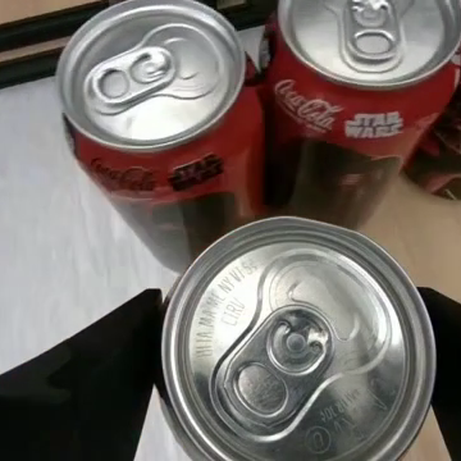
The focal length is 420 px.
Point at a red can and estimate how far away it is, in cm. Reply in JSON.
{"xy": [364, 68], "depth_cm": 11.9}
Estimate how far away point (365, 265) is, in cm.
8.7
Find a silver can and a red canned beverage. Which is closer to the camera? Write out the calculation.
Silver can: pixel (301, 354), depth ≈ 8.2 cm
Red canned beverage: pixel (164, 113), depth ≈ 11.3 cm
Compare the depths: 8.2 < 11.3
Answer: silver can
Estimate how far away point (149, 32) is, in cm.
12.1
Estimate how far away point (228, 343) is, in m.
0.082
